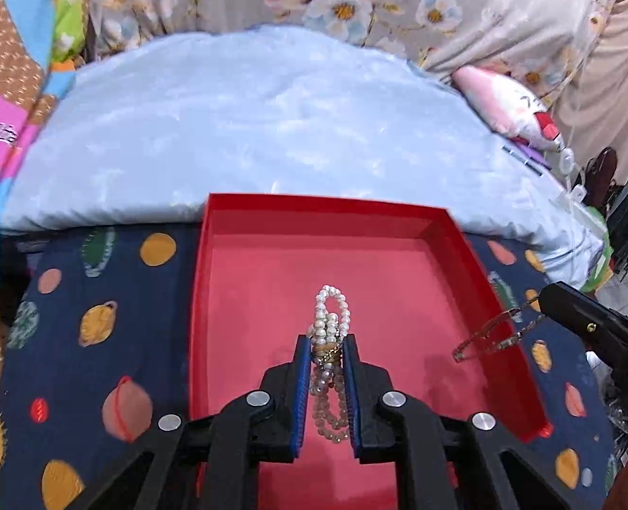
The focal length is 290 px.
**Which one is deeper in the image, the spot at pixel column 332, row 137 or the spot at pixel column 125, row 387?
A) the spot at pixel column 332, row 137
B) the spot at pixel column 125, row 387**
A) the spot at pixel column 332, row 137

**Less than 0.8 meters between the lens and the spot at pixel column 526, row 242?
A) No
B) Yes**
B) Yes

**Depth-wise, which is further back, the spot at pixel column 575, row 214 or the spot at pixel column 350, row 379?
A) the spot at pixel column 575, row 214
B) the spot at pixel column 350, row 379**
A) the spot at pixel column 575, row 214

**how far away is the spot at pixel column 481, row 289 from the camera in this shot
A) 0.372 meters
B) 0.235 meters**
B) 0.235 meters

